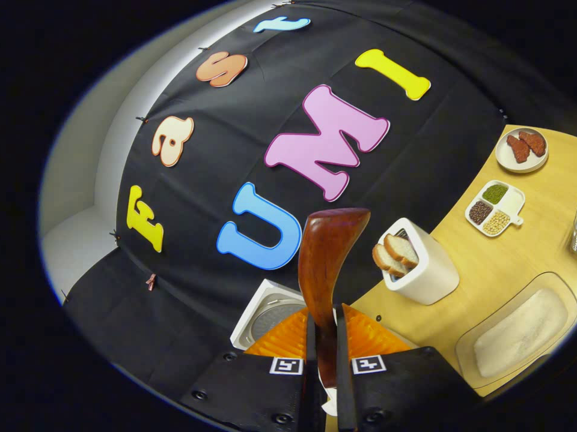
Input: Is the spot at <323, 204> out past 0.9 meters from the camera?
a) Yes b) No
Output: b)
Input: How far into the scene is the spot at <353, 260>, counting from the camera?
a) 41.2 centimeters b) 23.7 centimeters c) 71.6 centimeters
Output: c)
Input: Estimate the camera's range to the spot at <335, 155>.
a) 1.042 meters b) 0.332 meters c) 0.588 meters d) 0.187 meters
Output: c)
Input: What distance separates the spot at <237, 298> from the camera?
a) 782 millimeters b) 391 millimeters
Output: a)
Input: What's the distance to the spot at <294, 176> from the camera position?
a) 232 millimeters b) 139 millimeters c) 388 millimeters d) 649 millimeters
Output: d)
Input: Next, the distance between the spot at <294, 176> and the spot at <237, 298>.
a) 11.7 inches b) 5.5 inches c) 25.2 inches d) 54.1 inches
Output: c)
